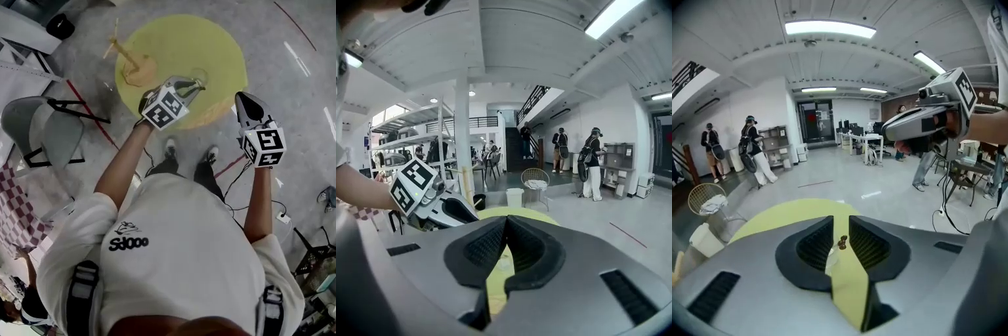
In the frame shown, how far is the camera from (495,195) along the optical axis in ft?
6.855

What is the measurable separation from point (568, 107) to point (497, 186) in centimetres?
379.7

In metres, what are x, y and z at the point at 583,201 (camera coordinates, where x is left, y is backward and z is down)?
(-1.647, -1.666, 0.720)

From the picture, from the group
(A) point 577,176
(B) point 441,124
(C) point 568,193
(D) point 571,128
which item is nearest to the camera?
(B) point 441,124

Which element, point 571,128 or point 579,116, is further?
point 571,128

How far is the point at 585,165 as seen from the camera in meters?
1.744

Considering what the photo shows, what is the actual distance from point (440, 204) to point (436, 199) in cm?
1.2

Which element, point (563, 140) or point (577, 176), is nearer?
point (577, 176)

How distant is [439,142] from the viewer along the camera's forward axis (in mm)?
1144

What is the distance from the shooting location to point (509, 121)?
446.0 centimetres

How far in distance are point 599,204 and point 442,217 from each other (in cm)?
245.9

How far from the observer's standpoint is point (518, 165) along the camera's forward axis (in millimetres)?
4020

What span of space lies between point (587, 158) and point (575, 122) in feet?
6.411

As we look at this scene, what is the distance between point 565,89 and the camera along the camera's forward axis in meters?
1.878

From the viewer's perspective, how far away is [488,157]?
120.84 inches

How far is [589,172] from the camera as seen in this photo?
1.744 m

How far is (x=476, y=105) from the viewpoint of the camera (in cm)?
428.0

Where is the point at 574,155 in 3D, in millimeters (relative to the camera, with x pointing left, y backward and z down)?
(-2428, -2938, -441)

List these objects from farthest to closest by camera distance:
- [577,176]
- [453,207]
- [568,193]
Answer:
1. [577,176]
2. [568,193]
3. [453,207]

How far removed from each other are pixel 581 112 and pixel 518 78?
2.413 m

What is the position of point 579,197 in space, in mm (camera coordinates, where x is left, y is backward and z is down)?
(-1721, -1862, 677)

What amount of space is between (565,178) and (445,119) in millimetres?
3256

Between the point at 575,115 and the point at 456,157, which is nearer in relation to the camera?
the point at 456,157
